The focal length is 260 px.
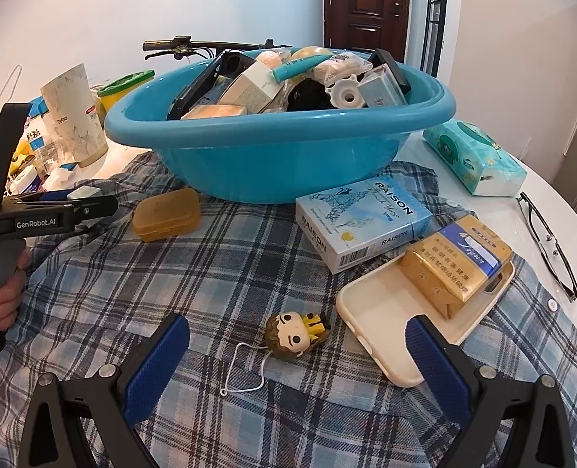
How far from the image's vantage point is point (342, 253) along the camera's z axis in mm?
145

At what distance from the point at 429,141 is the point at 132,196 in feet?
1.18

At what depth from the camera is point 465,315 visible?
0.13 m

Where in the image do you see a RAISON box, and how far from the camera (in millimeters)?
[363, 222], 161 millimeters

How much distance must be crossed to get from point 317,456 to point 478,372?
0.09 meters

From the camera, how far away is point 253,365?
131mm

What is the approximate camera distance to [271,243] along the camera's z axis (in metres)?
0.19

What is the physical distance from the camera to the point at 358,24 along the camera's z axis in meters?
2.64

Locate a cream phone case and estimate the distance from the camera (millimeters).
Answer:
(380, 305), 142 millimeters

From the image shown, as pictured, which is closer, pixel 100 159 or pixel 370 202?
pixel 370 202

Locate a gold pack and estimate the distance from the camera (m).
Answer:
[460, 263], 0.135 m

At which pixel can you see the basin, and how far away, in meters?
[279, 158], 0.150 meters

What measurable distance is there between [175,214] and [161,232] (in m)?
0.02

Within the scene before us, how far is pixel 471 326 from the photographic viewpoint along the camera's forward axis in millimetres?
117

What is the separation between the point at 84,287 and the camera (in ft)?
0.55

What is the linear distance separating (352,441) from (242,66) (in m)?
0.34

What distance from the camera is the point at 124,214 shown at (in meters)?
0.22

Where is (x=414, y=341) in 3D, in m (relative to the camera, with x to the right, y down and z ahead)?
(0.051, 0.044, 0.090)

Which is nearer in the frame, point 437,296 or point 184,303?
point 437,296

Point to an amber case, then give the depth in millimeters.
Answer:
[166,215], 194 millimeters

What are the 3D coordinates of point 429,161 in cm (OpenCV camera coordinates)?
(16.6, -8.8, 26.5)

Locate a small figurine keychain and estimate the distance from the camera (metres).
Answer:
(294, 334), 0.125 metres

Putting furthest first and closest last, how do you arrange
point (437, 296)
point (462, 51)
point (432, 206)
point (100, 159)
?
point (462, 51), point (100, 159), point (432, 206), point (437, 296)
